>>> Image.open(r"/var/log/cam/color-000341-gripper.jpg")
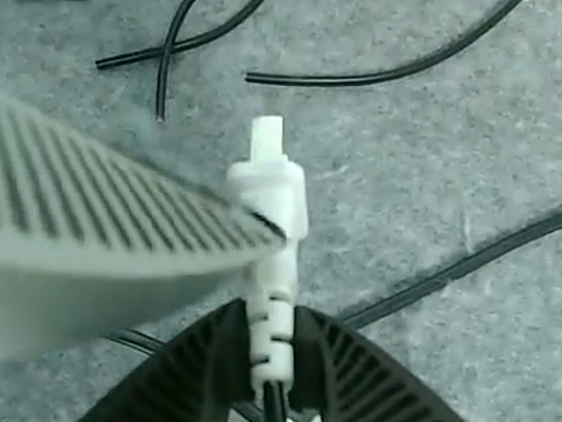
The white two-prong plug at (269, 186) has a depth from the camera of 11.2cm.
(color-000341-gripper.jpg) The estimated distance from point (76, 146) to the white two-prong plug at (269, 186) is 4.8cm.
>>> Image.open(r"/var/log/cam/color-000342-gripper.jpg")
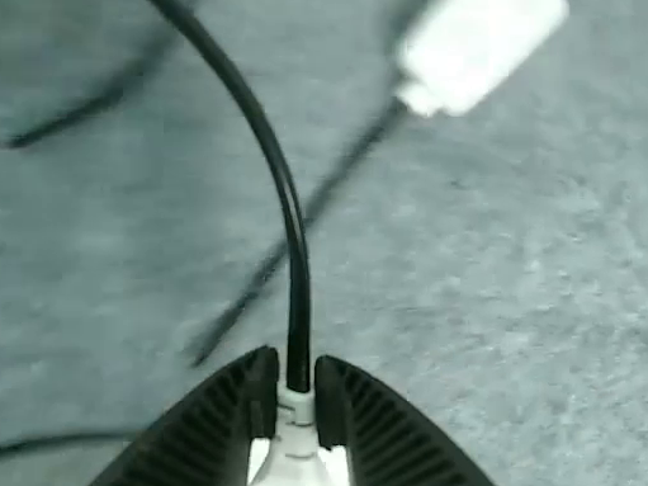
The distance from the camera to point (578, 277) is 20.7cm.
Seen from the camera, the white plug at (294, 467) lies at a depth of 12.2cm.
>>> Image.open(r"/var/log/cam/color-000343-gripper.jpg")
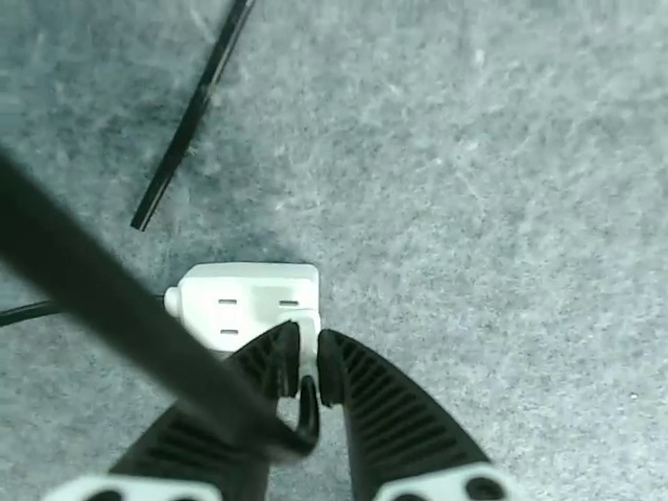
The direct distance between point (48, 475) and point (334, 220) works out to 17.7cm.
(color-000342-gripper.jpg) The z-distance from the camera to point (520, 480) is 21.6cm.
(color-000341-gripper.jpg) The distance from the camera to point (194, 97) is 25.0cm.
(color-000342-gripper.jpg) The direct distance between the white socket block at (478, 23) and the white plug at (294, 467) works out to 14.3cm.
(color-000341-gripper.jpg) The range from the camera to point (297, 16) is 26.1cm.
